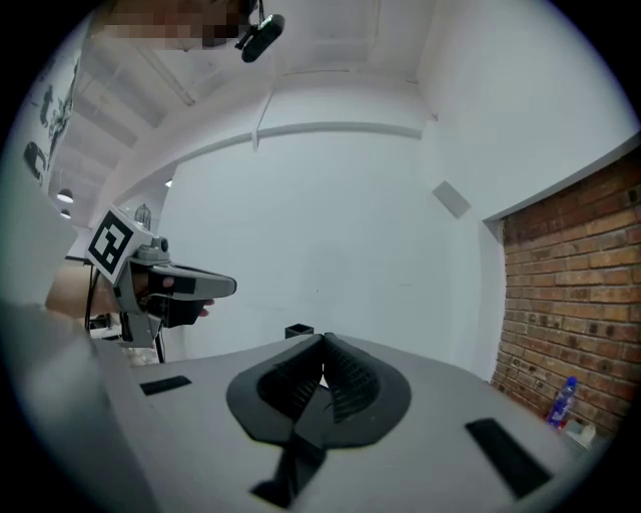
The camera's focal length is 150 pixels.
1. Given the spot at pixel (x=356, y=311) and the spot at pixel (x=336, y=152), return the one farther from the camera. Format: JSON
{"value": "spot at pixel (x=336, y=152)"}
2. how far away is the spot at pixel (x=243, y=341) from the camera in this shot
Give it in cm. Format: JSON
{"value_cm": 86.0}
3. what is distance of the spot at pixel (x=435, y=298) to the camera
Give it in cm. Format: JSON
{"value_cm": 77.5}
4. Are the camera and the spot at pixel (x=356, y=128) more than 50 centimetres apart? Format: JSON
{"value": true}
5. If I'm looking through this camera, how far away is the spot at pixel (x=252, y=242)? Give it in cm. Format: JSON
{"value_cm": 95.5}
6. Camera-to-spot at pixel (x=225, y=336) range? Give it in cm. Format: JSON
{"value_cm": 87.8}
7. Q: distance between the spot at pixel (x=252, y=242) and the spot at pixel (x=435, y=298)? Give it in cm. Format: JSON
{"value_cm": 121.4}
